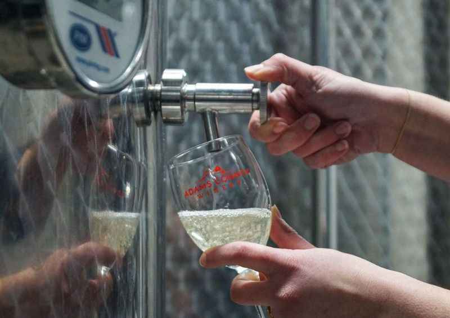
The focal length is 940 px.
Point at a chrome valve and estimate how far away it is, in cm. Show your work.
Location: (194, 99)
Opposite edges: (126, 96), (266, 102)
Span in the image = √((266 - 126)² + (102 - 96)²) = 140 px
Actual span ≈ 9.4 cm
Depth = focal length · actual span / span in the image = 940 · 9.4 / 140 = 63.1 cm
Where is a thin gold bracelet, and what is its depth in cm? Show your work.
Location: (404, 123)
Opposite edges: (393, 154), (409, 91)
Span in the image = √((409 - 393)² + (154 - 91)²) = 65 px
Actual span ≈ 5.7 cm
Depth = focal length · actual span / span in the image = 940 · 5.7 / 65 = 82.4 cm
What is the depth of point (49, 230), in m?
0.461
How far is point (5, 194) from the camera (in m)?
0.430
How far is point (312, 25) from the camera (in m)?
1.040
